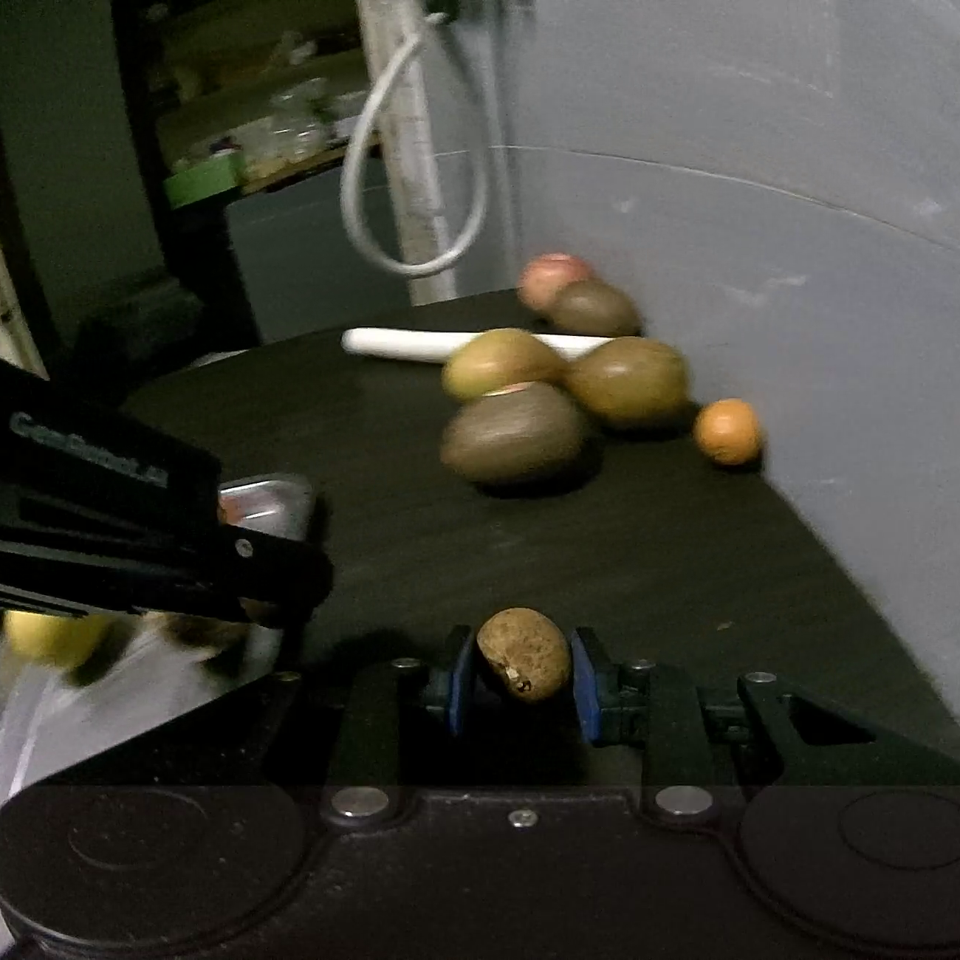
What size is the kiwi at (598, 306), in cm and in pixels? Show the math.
Actual size ~ 6.1 cm
Endpoints: (551, 303), (637, 310)
Size in the image = sqrt((637 - 551)**2 + (310 - 303)**2) = 86 px
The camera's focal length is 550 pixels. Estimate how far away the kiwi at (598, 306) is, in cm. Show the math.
Distance from the camera = focal length * actual size / size in the image = 550 * 6.1 / 86 = 39.0 cm
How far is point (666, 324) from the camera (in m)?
0.34
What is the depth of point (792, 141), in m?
0.17
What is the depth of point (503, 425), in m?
0.25
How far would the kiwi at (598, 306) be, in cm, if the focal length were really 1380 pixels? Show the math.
Distance from the camera = focal length * actual size / size in the image = 1380 * 6.1 / 86 = 97.9 cm
